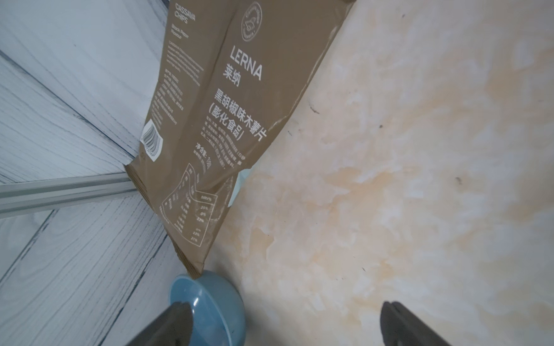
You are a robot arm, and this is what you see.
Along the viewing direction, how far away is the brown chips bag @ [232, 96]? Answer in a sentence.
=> Its depth is about 7.5 inches.
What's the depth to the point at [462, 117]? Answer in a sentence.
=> It's about 4.7 inches away.
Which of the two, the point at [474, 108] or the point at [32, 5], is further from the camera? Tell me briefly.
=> Looks like the point at [32, 5].
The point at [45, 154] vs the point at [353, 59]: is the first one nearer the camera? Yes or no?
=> No.
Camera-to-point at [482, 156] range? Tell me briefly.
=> About 4.6 inches.
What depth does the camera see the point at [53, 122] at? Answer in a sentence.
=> It's about 10.7 inches away.
